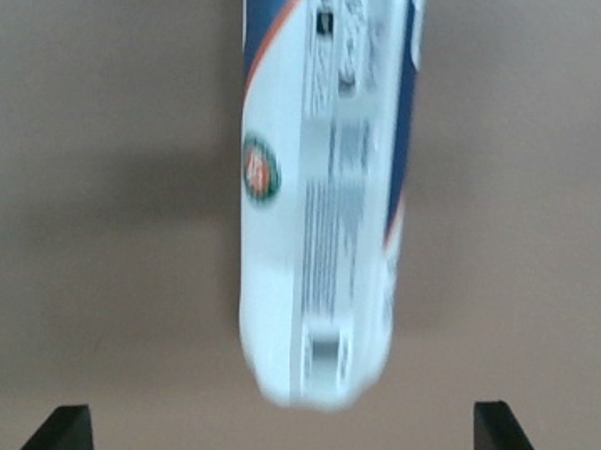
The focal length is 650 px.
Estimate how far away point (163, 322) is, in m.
0.365
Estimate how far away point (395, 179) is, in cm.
26.2
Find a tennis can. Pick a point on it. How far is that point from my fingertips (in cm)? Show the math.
Where the fingertips would meet: at (284, 414), depth ≈ 16.4 cm
Tennis can: at (327, 168), depth ≈ 25.2 cm
Ahead = object depth - fingertip depth = 25.2 - 16.4 = 8.8 cm
Right of the fingertips ≈ 1.1 cm
Down from the fingertips ≈ -6.4 cm
Total distance = √(ahead² + right² + down²) = √(8.8² + 1.1² + (-6.4)²) = 10.9 cm
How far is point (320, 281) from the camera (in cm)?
27.1
